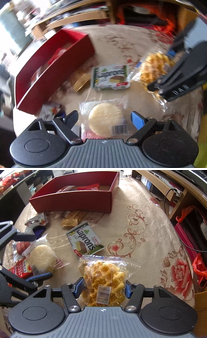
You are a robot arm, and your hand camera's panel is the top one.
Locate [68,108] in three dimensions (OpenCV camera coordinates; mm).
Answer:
(-84, 43, 214)

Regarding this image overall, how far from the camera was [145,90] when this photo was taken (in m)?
0.189

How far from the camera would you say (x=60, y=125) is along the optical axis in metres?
0.077

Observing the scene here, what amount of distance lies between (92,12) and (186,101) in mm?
583

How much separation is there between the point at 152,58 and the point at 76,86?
173 millimetres

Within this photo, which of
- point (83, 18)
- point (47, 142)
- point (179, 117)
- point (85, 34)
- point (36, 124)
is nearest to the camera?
point (47, 142)

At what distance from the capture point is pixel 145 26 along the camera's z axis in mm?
435

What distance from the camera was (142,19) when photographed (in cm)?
41.7

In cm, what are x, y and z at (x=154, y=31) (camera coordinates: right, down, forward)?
(17.9, -20.7, 26.1)

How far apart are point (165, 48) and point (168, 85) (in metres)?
0.204

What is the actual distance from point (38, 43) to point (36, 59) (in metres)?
1.634

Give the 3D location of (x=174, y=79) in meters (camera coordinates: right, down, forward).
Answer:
(0.076, -0.011, 0.083)

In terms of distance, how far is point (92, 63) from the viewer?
0.832 ft

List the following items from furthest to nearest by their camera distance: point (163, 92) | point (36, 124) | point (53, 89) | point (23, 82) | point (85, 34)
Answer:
point (23, 82) > point (53, 89) > point (85, 34) > point (163, 92) > point (36, 124)

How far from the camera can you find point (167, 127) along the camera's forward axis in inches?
2.72

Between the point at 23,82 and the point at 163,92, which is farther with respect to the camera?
the point at 23,82

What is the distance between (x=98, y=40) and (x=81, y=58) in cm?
10.5

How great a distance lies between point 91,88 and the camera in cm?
22.1

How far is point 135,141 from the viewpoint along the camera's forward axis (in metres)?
0.059

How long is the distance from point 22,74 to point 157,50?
47.8 cm

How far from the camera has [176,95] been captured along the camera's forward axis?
3.25 inches

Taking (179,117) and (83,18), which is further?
(83,18)

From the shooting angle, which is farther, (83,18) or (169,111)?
(83,18)
